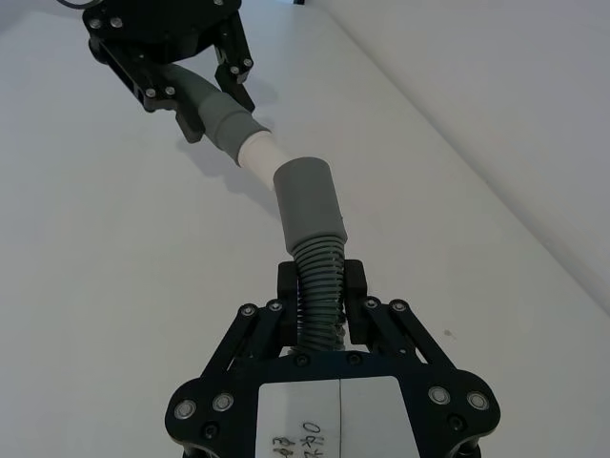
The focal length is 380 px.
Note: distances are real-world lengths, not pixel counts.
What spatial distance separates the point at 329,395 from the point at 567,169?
0.32 metres

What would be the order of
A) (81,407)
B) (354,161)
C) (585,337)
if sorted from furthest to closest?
(354,161) > (585,337) > (81,407)

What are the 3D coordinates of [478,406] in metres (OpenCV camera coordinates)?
(0.049, 0.051, 0.106)

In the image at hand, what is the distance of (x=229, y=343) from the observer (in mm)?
140

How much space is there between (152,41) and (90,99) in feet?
0.71

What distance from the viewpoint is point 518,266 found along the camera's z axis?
0.998 ft

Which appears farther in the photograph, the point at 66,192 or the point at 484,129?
the point at 484,129

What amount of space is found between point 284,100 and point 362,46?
20.2 centimetres

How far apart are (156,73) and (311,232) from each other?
0.442 ft

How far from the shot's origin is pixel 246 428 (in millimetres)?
101

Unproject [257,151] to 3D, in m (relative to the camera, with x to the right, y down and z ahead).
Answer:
(-0.025, -0.040, 0.195)

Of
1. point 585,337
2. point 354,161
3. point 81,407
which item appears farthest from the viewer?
point 354,161

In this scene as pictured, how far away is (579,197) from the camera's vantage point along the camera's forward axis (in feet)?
1.04

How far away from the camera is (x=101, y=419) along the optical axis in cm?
20.0

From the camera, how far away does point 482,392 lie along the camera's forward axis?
11.0 cm

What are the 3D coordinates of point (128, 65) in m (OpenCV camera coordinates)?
(-0.100, -0.091, 0.207)

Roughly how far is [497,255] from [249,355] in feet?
0.83

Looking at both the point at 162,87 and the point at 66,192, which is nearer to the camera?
the point at 162,87

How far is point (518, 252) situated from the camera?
1.031 ft

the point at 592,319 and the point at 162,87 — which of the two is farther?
the point at 592,319

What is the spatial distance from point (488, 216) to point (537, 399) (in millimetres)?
159

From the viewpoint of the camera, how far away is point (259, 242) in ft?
0.95

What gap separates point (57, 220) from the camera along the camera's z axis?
28.0 centimetres
